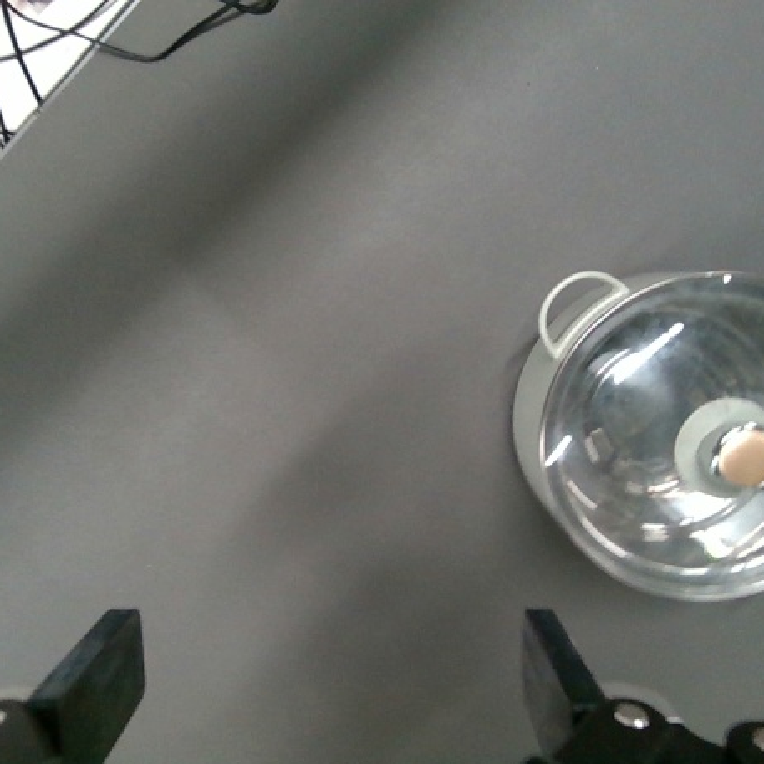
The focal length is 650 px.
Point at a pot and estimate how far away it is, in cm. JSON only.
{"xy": [697, 413], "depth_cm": 42.8}
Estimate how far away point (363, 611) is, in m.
0.642
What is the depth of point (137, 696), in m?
0.152
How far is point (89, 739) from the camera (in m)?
0.123
